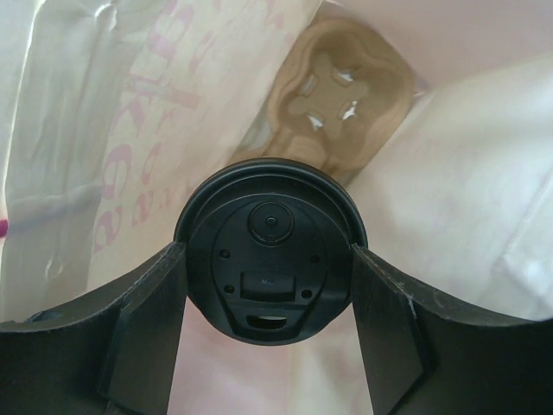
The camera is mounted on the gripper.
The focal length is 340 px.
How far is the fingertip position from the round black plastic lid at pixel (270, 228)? Around 13 millimeters, I'd say.
